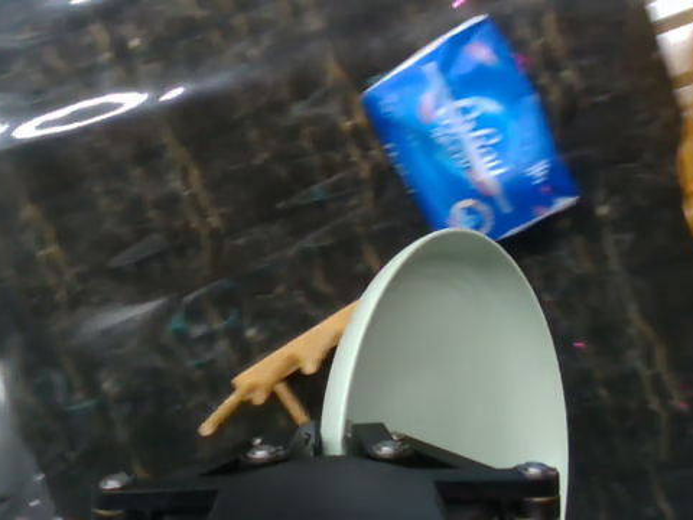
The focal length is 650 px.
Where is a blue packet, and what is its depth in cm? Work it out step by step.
Position in the image: (454, 107)
Edge pixels: (420, 52), (523, 228)
Size in pixels = sqrt((523 - 420)^2 + (228 - 52)^2) = 204 px
Real size ≈ 14.1 cm
Depth = focal length * real size / size in pixels = 650 * 14.1 / 204 = 44.9 cm
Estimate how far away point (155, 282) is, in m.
0.567
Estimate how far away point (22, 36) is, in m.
0.551
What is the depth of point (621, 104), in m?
0.467
